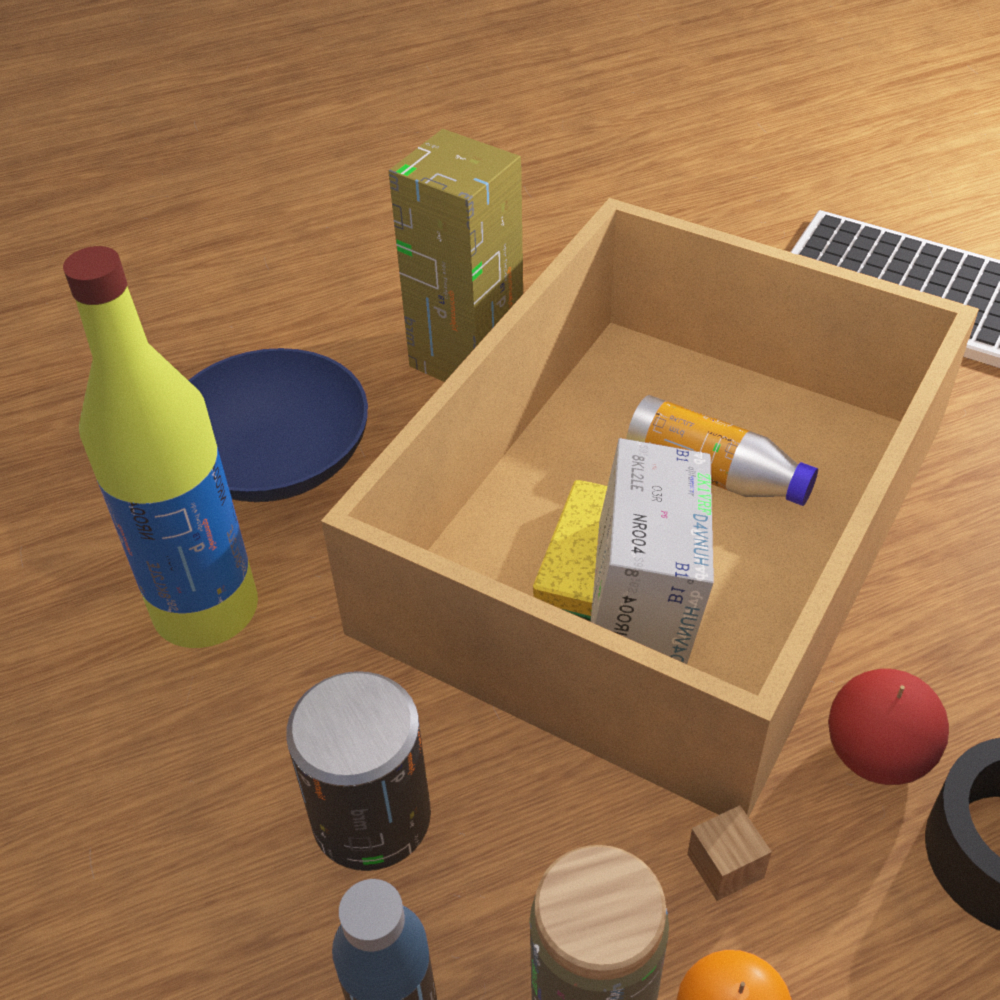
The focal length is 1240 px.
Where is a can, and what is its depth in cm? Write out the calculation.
Pixel: (361, 769)
Edges: (298, 783), (423, 758)
Apparent size = sqrt((423 - 298)^2 + (783 - 758)^2) = 127 px
Real size ≈ 7.1 cm
Distance = focal length * real size / apparent size = 1240 * 7.1 / 127 = 69.3 cm
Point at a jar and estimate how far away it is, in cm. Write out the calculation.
Pixel: (598, 928)
Edges: (530, 922), (668, 922)
Apparent size = 668 - 530 = 138 px
Real size ≈ 6.5 cm
Distance = focal length * real size / apparent size = 1240 * 6.5 / 138 = 58.4 cm
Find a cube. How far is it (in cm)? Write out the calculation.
Pixel: (728, 853)
Edges: (708, 820), (749, 884)
Apparent size = sqrt((749 - 708)^2 + (884 - 820)^2) = 76 px
Real size ≈ 4.4 cm
Distance = focal length * real size / apparent size = 1240 * 4.4 / 76 = 71.8 cm
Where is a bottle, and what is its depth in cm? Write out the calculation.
Pixel: (728, 448)
Edges: (631, 420), (812, 488)
Apparent size = sqrt((812 - 631)^2 + (488 - 420)^2) = 193 px
Real size ≈ 14.3 cm
Distance = focal length * real size / apparent size = 1240 * 14.3 / 193 = 91.9 cm
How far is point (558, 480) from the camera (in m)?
0.960
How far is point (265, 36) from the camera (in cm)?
146.0
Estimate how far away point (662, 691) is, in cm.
71.0
